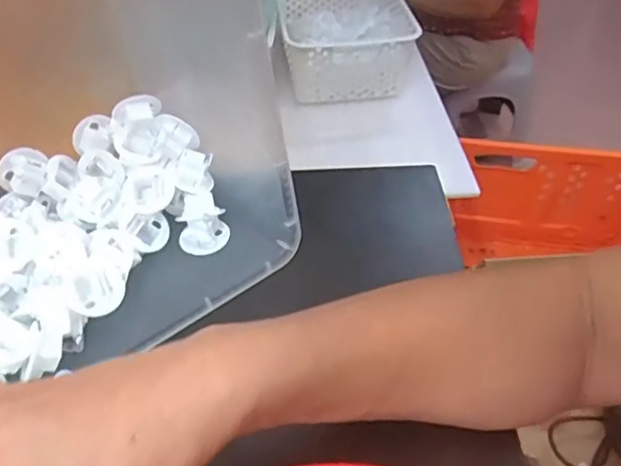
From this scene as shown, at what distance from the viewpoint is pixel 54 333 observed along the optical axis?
31.5cm

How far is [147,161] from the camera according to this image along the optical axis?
396 mm

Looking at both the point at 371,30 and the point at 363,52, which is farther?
the point at 371,30

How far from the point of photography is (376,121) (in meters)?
0.894

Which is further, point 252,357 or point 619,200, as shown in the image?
point 619,200

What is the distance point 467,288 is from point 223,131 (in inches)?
8.13

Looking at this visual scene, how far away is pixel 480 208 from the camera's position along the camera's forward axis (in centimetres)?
137.5

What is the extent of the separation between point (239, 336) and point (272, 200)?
0.565 ft

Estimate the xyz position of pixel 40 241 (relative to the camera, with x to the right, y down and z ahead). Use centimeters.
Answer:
(-16.7, 0.5, 36.0)

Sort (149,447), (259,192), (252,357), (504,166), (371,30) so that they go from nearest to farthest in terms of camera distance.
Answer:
(149,447) < (252,357) < (259,192) < (371,30) < (504,166)

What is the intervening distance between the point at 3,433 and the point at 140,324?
156 mm

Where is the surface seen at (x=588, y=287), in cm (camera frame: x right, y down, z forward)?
(13.5, 2.6, 28.0)

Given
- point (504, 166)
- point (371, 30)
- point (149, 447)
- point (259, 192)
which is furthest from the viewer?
point (504, 166)

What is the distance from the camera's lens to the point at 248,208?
397 millimetres

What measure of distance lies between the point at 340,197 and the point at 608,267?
18.7cm

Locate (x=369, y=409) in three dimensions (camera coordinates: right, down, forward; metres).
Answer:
(0.026, 0.077, 0.255)

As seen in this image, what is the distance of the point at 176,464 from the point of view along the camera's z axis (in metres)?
0.196

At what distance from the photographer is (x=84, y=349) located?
331 millimetres

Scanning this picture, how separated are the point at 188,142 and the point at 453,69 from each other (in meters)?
1.144

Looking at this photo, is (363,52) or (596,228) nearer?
(363,52)

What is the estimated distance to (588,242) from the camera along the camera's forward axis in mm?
1377

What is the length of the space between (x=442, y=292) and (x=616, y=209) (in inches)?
46.23

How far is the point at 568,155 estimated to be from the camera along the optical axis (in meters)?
1.186
